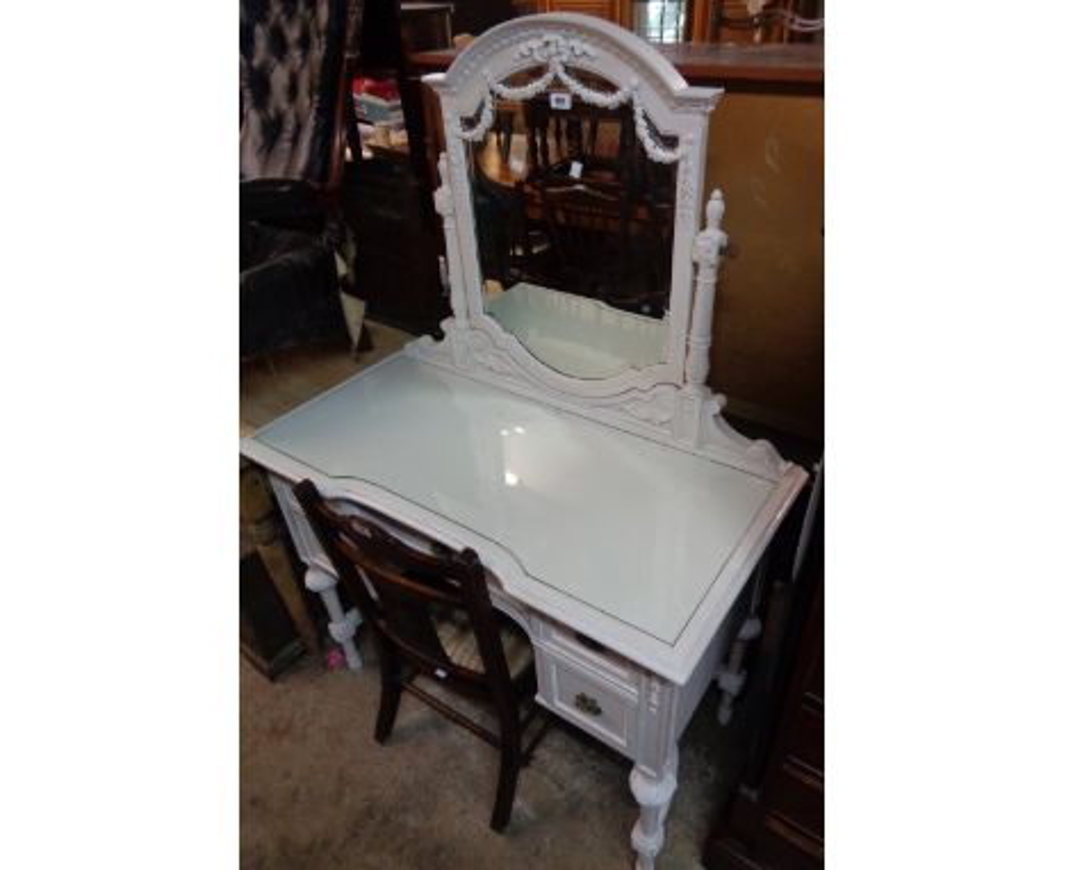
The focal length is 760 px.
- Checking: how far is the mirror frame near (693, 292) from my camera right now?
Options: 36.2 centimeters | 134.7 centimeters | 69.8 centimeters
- 134.7 centimeters
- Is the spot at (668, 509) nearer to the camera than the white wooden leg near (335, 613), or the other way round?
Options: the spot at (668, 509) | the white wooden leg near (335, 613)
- the spot at (668, 509)
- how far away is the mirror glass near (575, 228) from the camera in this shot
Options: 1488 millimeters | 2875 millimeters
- 1488 millimeters
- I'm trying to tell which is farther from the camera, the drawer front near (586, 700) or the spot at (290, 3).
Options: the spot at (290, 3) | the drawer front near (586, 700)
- the spot at (290, 3)
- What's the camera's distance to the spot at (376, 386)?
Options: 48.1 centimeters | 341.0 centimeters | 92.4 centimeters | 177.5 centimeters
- 177.5 centimeters
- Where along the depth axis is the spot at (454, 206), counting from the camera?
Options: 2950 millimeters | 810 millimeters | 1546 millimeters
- 1546 millimeters
